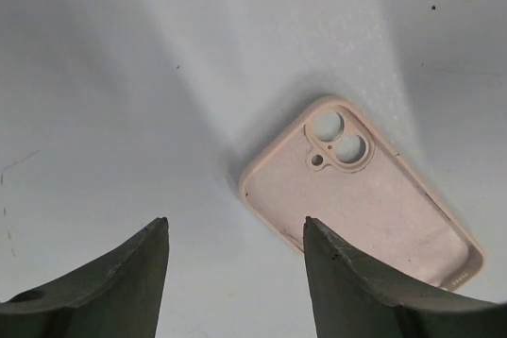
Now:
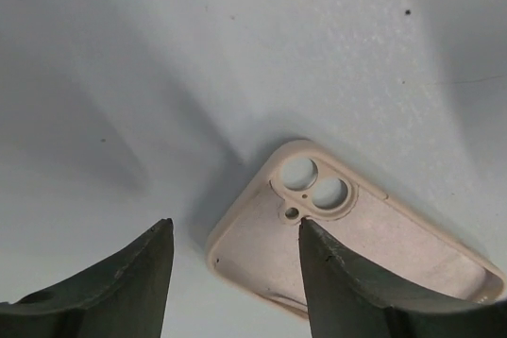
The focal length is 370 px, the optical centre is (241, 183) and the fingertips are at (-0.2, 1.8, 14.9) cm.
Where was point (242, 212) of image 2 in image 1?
[275, 153]
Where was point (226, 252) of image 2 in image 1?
[254, 188]
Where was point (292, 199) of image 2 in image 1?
[319, 147]
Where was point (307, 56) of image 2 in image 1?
[351, 27]
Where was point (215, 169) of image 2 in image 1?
[257, 111]
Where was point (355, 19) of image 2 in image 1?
[392, 4]
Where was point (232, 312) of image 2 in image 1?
[249, 249]
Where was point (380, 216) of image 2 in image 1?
[389, 177]
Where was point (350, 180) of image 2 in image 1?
[369, 139]
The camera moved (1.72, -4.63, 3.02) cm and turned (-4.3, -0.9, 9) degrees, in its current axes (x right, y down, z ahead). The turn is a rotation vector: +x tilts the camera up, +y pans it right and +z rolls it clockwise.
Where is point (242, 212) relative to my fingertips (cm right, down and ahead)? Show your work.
Same point in image 1: (275, 153)
Lens distortion: small
Corrected for the turn = (275, 153) rotated by (4.3, 0.9, -9) degrees = (274, 119)
Disparity in y = 119 - 212 = -93 px
Pixels from centre = 119 - 183 = -64 px
Depth = (focal length * move down - pixels from centre * move ahead) / disparity = (370 * (-4.63) - (-64) * 3.02) / (-93) = (-1713.1 - (-193.28)) / (-93) = -1519.82 / (-93) = 16.3 cm
Right of the camera = (x - centre x) * depth / focal length = (242 - 241) * 16.3 / 370 = 0.0 cm
Down from the camera = (y - centre y) * depth / focal length = (212 - 183) * 16.3 / 370 = 1.3 cm
Offset = (right, down, depth) - fingertips = (0.0, 1.3, 16.3) - (-0.2, 1.8, 14.9) = (0.2, -0.5, 1.4) cm
Between the fingers? maybe
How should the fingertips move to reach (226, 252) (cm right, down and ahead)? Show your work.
Same point in image 1: (254, 188)
Lens distortion: small
Corrected for the turn = (254, 188) rotated by (4.3, 0.9, -9) degrees = (258, 158)
Disparity in y = 158 - 252 = -94 px
Pixels from centre = 158 - 183 = -25 px
Depth = (focal length * move down - pixels from centre * move ahead) / disparity = (370 * (-4.63) - (-25) * 3.02) / (-94) = (-1713.1 - (-75.5)) / (-94) = -1637.6 / (-94) = 17.4 cm
Right of the camera = (x - centre x) * depth / focal length = (226 - 241) * 17.4 / 370 = -0.7 cm
Down from the camera = (y - centre y) * depth / focal length = (252 - 183) * 17.4 / 370 = 3.2 cm
Offset = (right, down, depth) - fingertips = (-0.7, 3.2, 17.4) - (-0.2, 1.8, 14.9) = (-0.5, 1.4, 2.5) cm
Between the fingers? no
